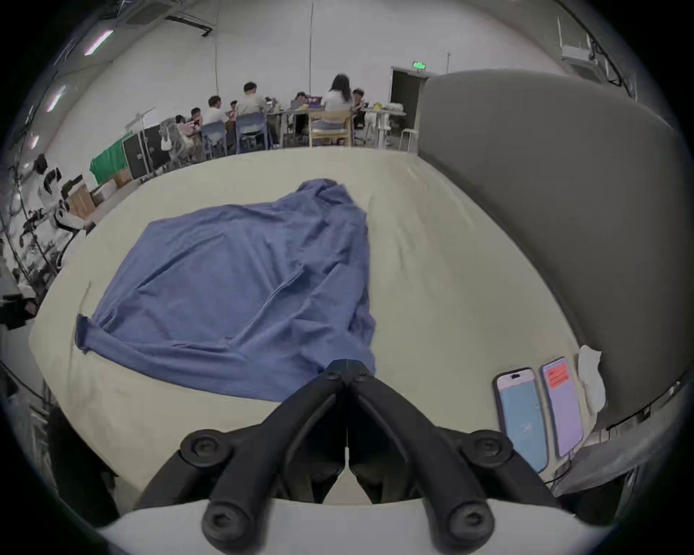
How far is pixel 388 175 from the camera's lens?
2.173 ft

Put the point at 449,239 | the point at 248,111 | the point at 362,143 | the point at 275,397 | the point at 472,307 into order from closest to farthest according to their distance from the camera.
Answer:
the point at 275,397, the point at 472,307, the point at 449,239, the point at 248,111, the point at 362,143

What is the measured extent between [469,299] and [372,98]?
600.4cm

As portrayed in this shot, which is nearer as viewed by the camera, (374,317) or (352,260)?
(374,317)

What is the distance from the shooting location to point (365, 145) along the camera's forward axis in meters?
3.44

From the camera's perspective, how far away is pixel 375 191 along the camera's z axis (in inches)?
21.70

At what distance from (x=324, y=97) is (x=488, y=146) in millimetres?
2376

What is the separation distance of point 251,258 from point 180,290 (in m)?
0.14

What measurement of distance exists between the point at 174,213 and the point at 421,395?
77.1cm

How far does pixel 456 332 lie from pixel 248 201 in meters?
0.56

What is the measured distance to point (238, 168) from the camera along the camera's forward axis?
75.0 cm

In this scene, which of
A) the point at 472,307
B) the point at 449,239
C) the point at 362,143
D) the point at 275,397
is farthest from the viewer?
the point at 362,143

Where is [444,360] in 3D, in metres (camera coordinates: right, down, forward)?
(0.120, 0.101, 0.222)

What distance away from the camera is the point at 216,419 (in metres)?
0.16

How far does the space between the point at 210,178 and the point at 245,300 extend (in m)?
0.75

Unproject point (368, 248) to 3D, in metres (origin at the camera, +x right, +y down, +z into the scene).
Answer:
(0.039, -0.052, 0.363)

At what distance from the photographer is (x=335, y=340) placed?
23.0cm

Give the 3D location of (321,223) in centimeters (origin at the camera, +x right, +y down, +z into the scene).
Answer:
(-5.1, -10.8, 40.0)

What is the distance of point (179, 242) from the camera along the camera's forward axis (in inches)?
14.71

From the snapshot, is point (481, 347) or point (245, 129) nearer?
point (481, 347)

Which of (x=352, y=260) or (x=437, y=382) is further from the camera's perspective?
(x=352, y=260)

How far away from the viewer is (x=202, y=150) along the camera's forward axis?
105.10 inches

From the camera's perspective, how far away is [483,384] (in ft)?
0.64
